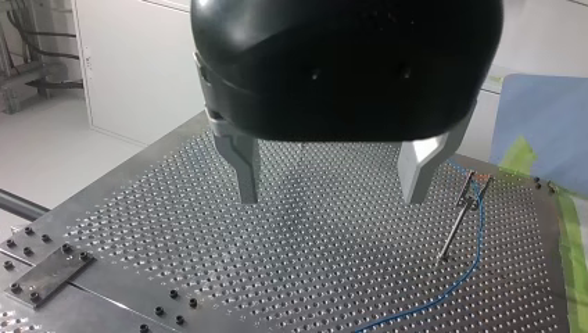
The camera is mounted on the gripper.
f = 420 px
Q: Could you estimate how far point (129, 81) is from the camera?
(1) 183.7 centimetres
(2) 108.9 centimetres
A: 1
Q: point (569, 104) or point (13, 151) nearer to camera
(1) point (13, 151)
(2) point (569, 104)
A: 2
Q: How do point (573, 124) and point (459, 318) compare, which is closer to the camera?
(1) point (573, 124)
(2) point (459, 318)
A: 2
